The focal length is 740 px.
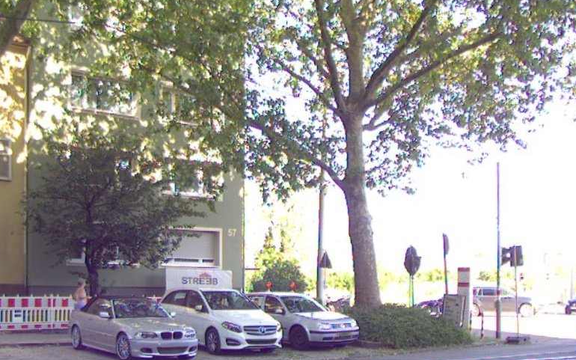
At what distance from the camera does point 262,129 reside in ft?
66.6

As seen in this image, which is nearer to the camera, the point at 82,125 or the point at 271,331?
the point at 271,331

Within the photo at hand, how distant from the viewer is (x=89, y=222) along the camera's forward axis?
968 inches

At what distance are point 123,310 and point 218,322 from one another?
2.64m

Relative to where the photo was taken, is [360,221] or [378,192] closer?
[360,221]

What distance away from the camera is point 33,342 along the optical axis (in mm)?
17496

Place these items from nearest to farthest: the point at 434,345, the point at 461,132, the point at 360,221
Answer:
the point at 434,345 → the point at 360,221 → the point at 461,132

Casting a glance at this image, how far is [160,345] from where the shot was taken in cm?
1535

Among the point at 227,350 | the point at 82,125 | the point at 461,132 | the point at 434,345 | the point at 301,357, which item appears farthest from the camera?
the point at 461,132

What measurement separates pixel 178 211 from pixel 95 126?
4.90 m

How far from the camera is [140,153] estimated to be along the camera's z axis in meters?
27.8

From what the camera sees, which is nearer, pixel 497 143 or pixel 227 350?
pixel 227 350

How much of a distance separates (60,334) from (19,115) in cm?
1140

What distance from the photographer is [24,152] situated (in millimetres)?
27458

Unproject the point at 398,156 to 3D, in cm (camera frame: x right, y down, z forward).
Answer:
(381, -72, 2674)

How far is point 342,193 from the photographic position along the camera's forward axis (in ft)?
77.3

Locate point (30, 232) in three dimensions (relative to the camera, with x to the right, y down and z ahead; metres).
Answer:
(-9.67, 1.84, 26.85)

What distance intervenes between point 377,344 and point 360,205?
5.17 meters

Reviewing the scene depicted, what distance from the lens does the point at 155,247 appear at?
85.5 ft

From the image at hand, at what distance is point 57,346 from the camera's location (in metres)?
16.6

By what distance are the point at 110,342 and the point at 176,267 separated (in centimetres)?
1385

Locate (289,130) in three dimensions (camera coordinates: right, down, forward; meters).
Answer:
(0.00, -1.33, 21.79)

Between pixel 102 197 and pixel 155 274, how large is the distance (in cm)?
595
